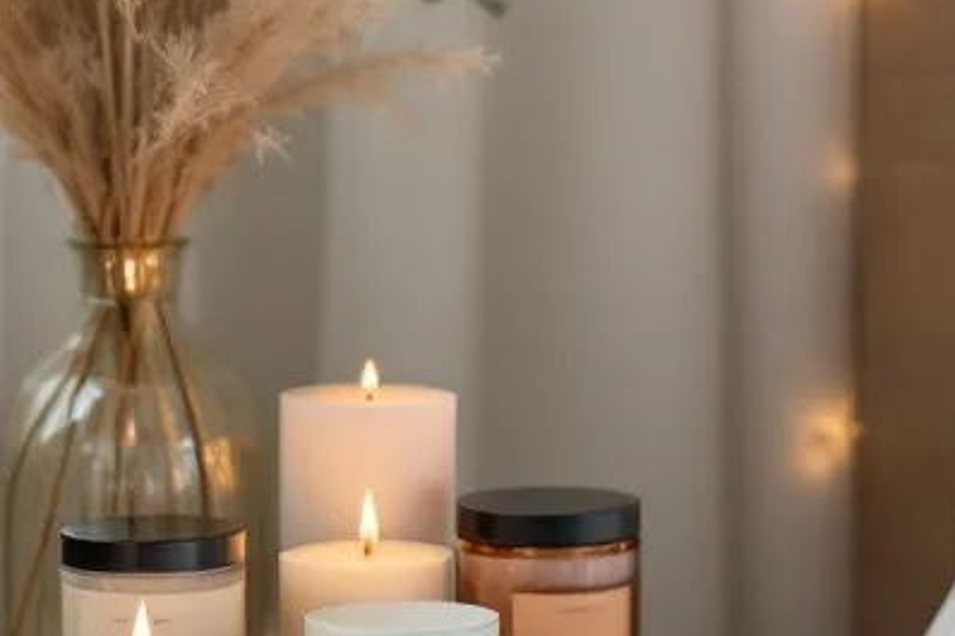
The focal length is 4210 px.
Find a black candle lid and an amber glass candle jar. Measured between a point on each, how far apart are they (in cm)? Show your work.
Black candle lid: at (154, 546), depth ≈ 158.3 cm
Amber glass candle jar: at (560, 613), depth ≈ 165.0 cm
Gap in the image plane ≈ 15.4 cm
Depth gap = 165.0 − 158.3 = 6.7 cm
Straight-line distance = √(gap in the image plane² + depth gap²) = √(15.4² + 6.7²) = 16.8 cm
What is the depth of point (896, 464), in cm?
204.5
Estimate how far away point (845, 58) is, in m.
2.046
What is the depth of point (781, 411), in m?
2.011
